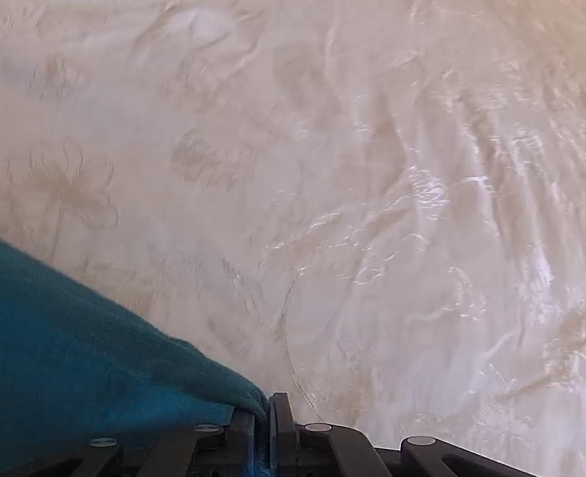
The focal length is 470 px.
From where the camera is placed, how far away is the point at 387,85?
469mm

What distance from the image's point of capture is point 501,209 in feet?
1.439

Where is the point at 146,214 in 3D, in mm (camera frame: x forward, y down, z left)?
(279, -16, 88)

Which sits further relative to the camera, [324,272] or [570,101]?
[570,101]

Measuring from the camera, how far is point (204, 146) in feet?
1.057

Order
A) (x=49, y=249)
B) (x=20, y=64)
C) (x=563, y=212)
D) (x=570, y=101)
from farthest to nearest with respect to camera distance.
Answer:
(x=570, y=101)
(x=563, y=212)
(x=20, y=64)
(x=49, y=249)

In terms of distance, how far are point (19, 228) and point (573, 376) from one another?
450 mm

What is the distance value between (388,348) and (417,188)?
0.154m

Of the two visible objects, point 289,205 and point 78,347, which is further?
point 289,205

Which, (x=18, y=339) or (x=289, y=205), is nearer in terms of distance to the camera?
(x=18, y=339)

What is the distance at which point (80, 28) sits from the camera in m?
0.342

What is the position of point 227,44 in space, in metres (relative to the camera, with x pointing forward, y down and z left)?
(0.398, -0.174, 0.056)

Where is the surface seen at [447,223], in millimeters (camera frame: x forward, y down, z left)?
(387, -15, -130)

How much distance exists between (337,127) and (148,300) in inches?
8.81

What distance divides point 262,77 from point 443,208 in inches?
7.43

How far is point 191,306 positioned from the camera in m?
0.262

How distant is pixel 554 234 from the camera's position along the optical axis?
0.466 meters

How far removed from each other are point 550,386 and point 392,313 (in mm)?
170

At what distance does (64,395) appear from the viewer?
0.540 feet

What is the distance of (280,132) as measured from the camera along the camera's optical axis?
0.361 m

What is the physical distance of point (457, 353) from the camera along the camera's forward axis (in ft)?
1.048

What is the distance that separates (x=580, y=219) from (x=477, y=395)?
1.122ft

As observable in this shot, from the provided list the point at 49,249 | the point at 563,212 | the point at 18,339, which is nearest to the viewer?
the point at 18,339
